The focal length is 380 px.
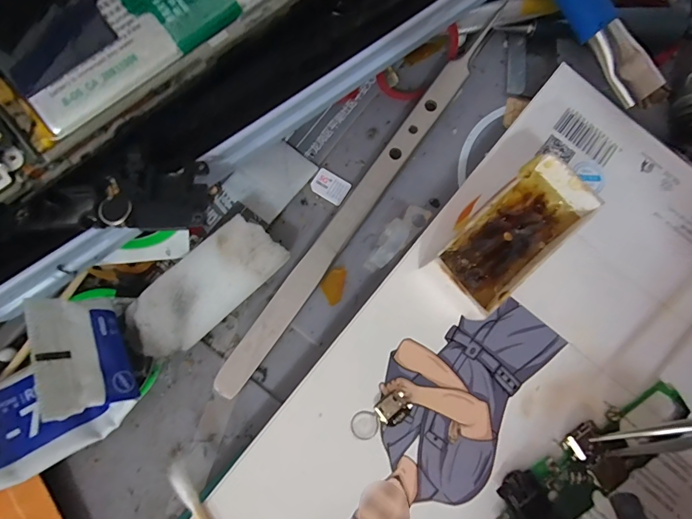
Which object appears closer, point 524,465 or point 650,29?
point 524,465

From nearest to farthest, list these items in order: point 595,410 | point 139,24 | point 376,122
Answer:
point 139,24 < point 595,410 < point 376,122

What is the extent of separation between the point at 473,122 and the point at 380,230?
0.054m

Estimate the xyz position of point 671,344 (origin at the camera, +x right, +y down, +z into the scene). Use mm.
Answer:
(100, 26, 116)

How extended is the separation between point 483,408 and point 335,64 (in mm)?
105

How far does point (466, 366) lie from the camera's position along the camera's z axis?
0.362 ft

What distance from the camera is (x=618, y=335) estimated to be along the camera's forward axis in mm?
115

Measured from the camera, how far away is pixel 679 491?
10.9 centimetres

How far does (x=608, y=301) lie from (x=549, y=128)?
0.059m

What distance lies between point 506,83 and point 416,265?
0.264ft

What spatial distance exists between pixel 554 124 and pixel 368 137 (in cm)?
6.2

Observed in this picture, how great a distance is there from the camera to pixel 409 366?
109mm

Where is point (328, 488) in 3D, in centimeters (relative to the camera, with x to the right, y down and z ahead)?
(-0.5, 6.3, 10.4)

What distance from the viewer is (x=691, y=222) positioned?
0.125 m

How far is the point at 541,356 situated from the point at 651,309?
4.0cm

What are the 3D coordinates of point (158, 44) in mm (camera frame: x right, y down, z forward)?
(-44, -51, 89)

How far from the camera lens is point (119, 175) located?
93mm

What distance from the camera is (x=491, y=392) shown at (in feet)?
0.357

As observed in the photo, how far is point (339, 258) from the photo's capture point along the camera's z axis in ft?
0.410

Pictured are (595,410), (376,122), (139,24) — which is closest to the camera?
(139,24)

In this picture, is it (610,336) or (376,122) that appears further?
(376,122)

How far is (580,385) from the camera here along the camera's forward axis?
0.365ft
